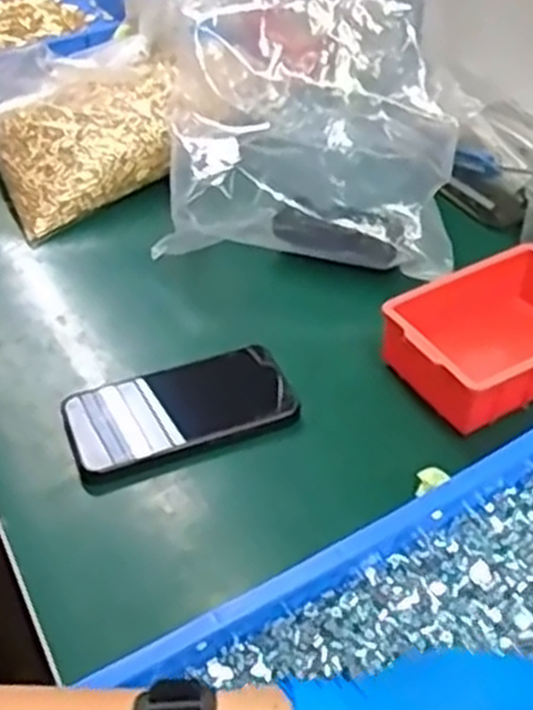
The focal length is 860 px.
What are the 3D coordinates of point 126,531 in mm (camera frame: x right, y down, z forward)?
(-90, 112, 558)

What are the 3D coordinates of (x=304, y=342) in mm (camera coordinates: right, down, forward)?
(34, -13, 799)

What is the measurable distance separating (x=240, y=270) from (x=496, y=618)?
1.253 ft

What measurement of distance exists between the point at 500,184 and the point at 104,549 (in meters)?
0.459

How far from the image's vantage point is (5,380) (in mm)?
656

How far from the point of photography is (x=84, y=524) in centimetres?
56.6

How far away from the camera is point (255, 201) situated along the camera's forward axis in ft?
2.571

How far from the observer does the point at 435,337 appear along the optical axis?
663mm

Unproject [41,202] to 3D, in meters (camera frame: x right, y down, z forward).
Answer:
(-0.205, -0.140, 0.766)

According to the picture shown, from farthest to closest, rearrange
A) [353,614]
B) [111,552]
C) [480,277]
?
1. [480,277]
2. [111,552]
3. [353,614]

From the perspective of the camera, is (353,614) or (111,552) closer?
(353,614)

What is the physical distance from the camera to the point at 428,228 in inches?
29.01

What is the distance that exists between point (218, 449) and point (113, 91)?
1.330 ft

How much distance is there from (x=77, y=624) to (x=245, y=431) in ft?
0.549

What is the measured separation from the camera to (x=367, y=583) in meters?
0.508

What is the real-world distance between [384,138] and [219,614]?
0.482 metres

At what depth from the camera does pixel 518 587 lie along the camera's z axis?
1.686 feet

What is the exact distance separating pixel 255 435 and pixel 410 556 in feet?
0.474

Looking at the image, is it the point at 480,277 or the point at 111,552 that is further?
the point at 480,277

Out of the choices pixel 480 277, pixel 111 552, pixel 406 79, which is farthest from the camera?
pixel 406 79

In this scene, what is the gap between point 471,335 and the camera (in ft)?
2.195

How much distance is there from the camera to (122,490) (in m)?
0.584
